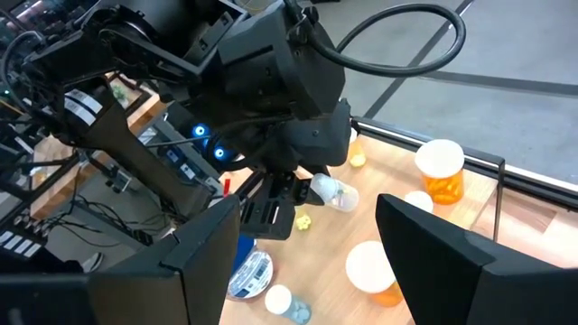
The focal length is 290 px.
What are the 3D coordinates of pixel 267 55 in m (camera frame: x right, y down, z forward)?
(-0.011, -0.061, 0.172)

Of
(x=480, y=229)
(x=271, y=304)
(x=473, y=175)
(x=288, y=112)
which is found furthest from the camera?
(x=480, y=229)

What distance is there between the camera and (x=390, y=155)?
0.405 meters

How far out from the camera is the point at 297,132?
0.259 meters

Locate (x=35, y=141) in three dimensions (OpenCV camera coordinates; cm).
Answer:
(-170.9, -12.6, 197.5)

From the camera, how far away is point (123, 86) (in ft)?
5.373

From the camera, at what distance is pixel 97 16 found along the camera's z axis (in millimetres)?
185

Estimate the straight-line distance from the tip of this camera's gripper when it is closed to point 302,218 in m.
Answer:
0.305

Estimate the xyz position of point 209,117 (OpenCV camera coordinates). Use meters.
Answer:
(-0.061, -0.033, 0.231)

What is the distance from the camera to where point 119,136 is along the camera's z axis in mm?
419

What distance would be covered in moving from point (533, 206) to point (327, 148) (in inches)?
14.09

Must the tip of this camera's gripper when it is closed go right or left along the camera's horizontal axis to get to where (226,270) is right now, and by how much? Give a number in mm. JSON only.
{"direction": "left", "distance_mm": 29}

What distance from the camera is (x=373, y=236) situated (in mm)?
345

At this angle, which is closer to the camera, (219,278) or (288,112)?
(219,278)

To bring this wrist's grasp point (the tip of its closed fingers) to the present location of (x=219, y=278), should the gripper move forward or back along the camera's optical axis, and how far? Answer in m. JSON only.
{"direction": "back", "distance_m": 0.028}

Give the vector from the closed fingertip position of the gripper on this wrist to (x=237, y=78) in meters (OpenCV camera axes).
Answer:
(-0.043, -0.072, 0.082)

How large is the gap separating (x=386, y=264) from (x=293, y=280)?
14.0cm

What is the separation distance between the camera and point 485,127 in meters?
1.476

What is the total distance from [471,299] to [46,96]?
0.412 m

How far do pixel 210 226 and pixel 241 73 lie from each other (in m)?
0.132

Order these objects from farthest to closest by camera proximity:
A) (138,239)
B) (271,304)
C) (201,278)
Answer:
1. (138,239)
2. (271,304)
3. (201,278)

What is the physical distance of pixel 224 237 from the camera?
0.274 feet

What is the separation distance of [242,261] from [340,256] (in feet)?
0.378

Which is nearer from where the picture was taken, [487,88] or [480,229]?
[480,229]

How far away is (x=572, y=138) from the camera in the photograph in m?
1.255

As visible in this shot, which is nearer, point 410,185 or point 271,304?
point 271,304
